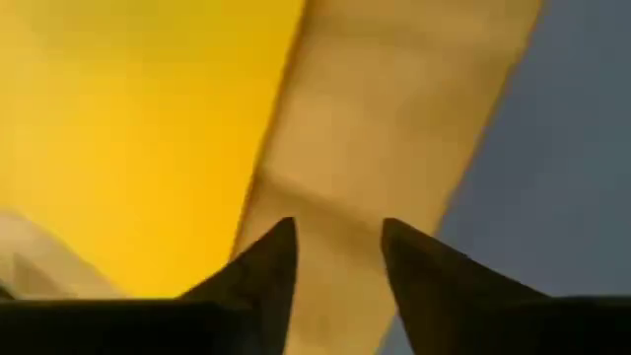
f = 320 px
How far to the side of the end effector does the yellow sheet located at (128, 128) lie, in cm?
Roughly 13.2 centimetres left.
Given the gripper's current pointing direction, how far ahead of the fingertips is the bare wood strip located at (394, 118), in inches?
Approximately 1.8 inches.
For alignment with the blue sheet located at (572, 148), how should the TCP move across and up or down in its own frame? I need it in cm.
Aligning the claw with the blue sheet located at (572, 148) in the end effector's frame takes 8.5 centimetres right and 2.5 centimetres up.
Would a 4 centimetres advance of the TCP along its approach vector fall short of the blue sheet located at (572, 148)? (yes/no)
no
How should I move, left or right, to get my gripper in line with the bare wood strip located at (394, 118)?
Right, I think.
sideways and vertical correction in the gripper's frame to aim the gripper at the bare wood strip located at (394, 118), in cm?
Aligning the claw with the bare wood strip located at (394, 118) in the gripper's frame takes 2.4 centimetres right and 3.1 centimetres up.
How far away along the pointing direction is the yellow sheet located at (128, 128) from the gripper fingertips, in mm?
Around 110 millimetres to go.
